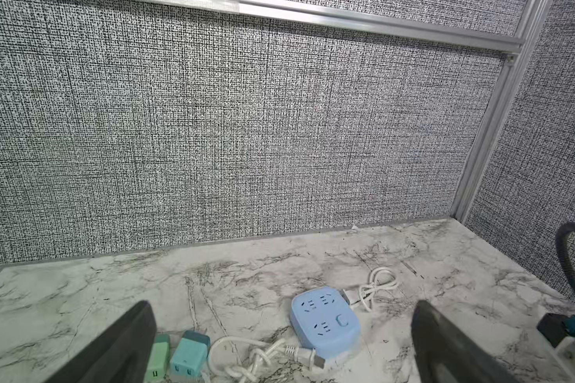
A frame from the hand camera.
- the teal plug @ (186,362) offset from the fingertips along pointing direction: 14 cm
- Vertical fingertip aim correction toward the teal plug @ (186,362) (wrist cam): Down
- forward reach from the fingertips to the blue power strip: 21 cm
